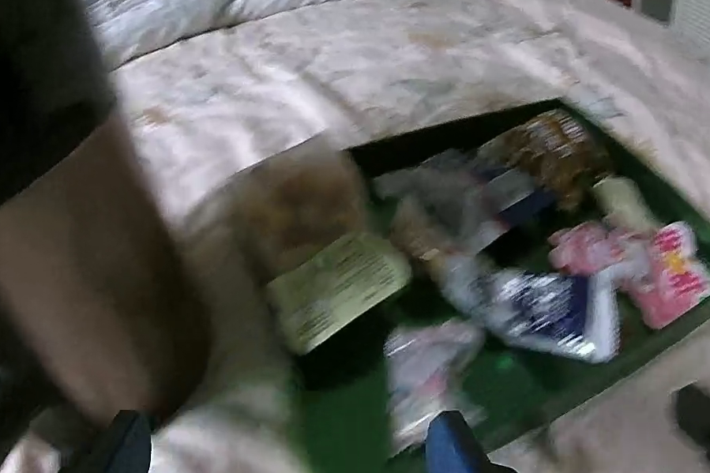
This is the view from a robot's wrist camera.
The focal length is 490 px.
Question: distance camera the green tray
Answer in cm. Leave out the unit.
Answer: 21.6

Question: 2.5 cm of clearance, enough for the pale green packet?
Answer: nope

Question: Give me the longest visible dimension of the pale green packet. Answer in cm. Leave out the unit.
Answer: 6.9

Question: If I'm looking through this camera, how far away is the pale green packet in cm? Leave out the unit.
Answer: 24.2

